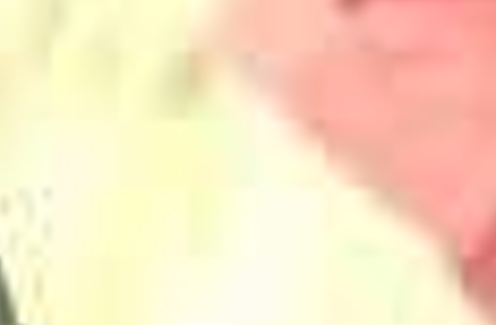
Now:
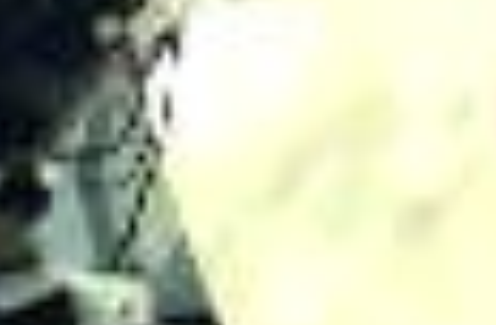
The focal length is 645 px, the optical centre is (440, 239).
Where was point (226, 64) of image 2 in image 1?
out of view
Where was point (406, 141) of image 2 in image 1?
out of view
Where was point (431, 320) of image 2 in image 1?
[210, 244]
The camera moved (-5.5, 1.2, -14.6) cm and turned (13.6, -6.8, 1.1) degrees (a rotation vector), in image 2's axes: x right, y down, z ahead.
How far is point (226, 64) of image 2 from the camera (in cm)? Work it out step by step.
Match in image 1: out of view, so can't triangulate
Depth by eye ~ 55.3 cm
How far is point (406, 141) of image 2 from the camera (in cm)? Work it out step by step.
Match in image 1: out of view, so can't triangulate
Depth by eye ~ 41.7 cm
